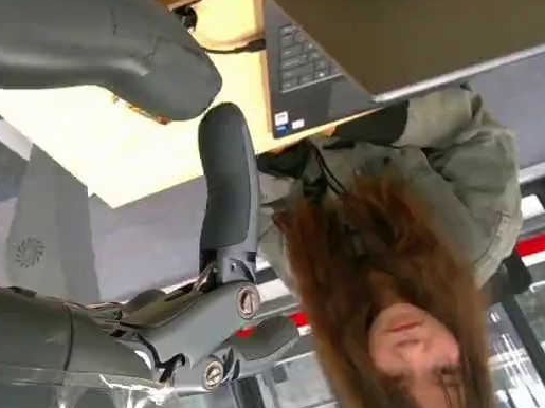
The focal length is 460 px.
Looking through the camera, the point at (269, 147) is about 68.7 cm away.
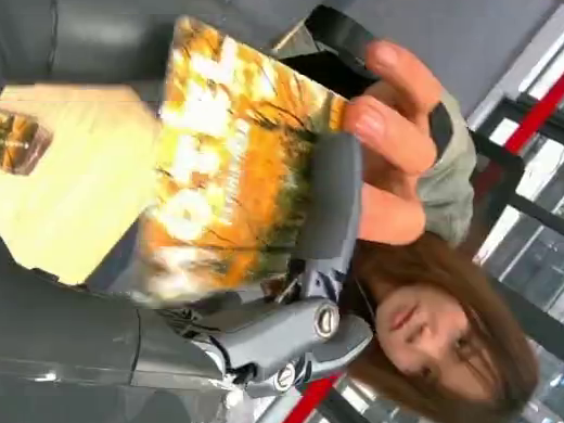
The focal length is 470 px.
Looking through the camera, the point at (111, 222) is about 60.7 cm away.
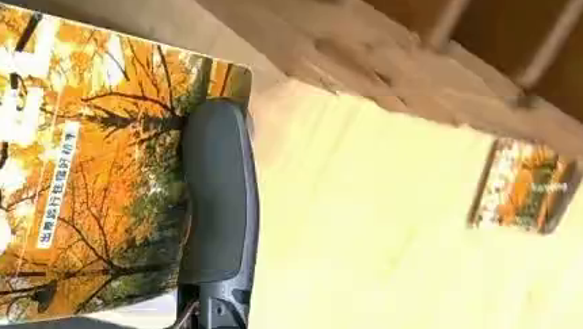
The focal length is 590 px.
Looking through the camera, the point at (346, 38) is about 15.5 cm away.
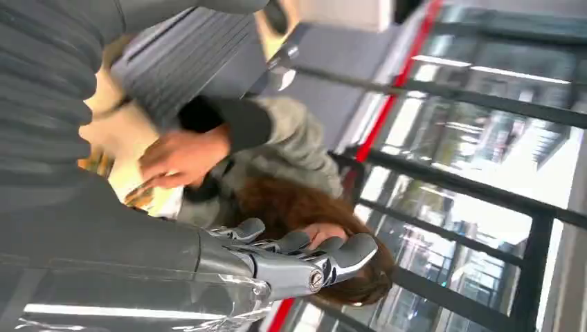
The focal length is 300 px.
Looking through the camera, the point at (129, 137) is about 53.9 cm away.
